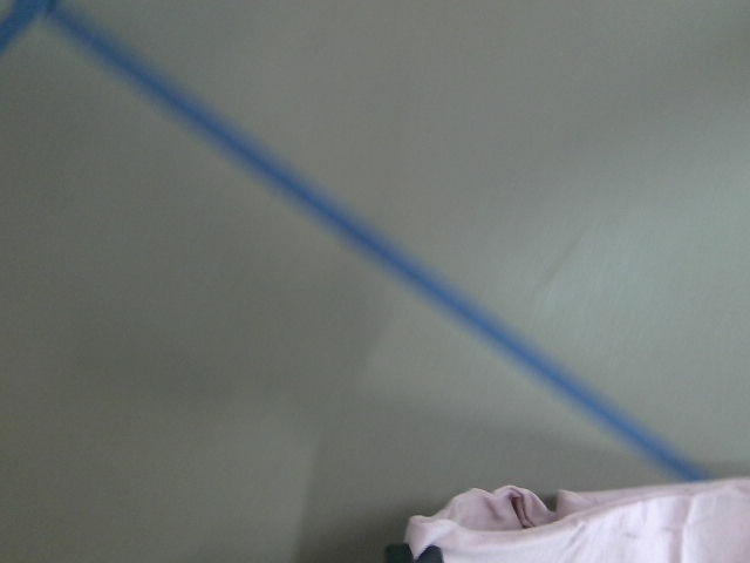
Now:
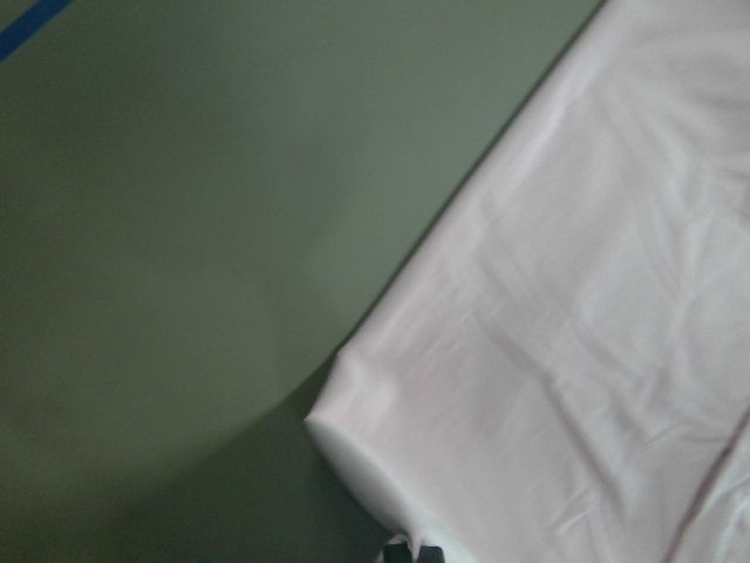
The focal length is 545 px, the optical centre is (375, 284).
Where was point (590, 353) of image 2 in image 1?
out of view
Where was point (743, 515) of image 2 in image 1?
out of view
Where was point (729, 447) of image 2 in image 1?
out of view
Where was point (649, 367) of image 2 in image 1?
out of view
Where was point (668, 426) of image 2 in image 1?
out of view
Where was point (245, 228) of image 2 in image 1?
out of view
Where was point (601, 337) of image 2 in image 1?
out of view
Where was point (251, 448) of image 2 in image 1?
out of view
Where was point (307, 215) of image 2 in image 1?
out of view
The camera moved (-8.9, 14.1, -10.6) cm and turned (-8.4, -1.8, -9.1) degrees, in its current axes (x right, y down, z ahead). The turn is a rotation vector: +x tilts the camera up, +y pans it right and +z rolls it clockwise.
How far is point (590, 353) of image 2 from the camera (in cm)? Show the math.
In image 1: out of view, so can't triangulate
Estimated depth ≈ 34.6 cm
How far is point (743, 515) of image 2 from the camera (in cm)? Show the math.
In image 1: out of view, so can't triangulate
Estimated depth ≈ 36.8 cm
